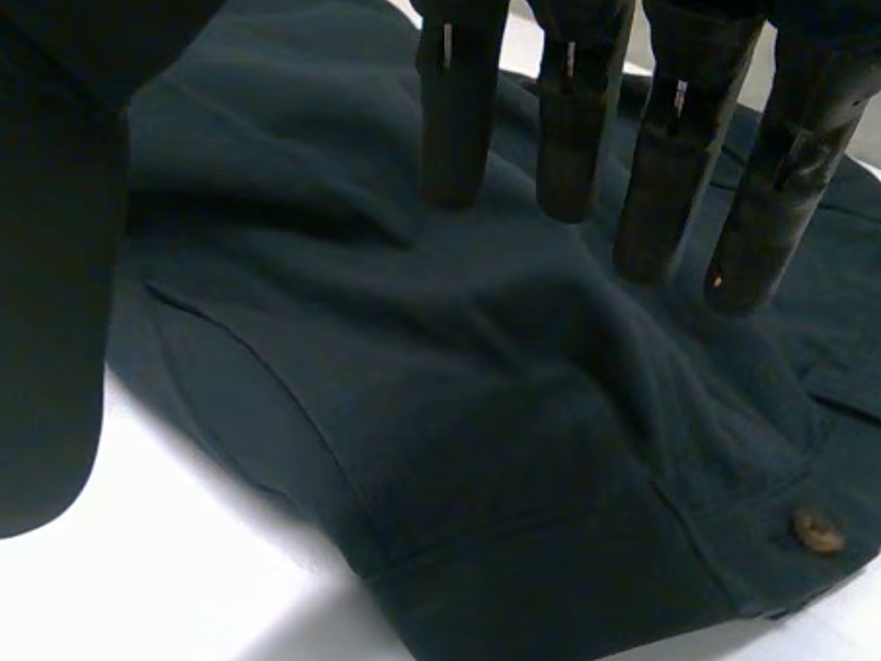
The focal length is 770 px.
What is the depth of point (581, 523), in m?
0.211
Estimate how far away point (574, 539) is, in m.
0.207
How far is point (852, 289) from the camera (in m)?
0.335
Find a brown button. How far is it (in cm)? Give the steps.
Pixel: (817, 529)
Edges: (796, 511), (838, 552)
Apparent size = √((838 − 796)² + (552 − 511)²) = 59 px
Physical size ≈ 1.9 cm
Depth = focal length × physical size / apparent size = 770 × 1.9 / 59 = 24.8 cm
